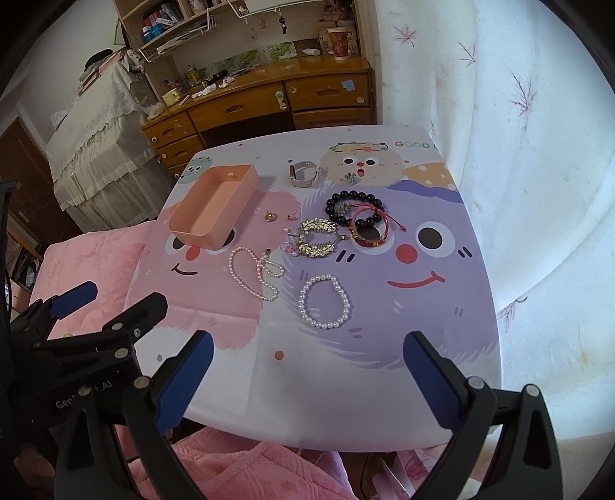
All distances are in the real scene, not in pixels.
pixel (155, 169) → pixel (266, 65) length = 35.5 inches
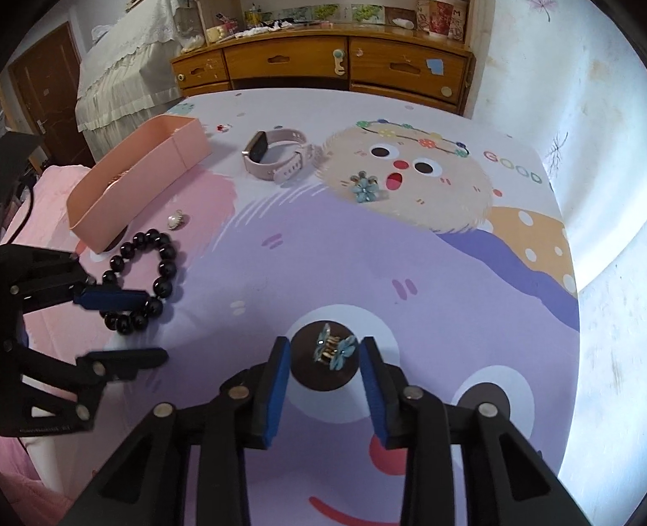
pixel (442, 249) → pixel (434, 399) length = 4.8 inches
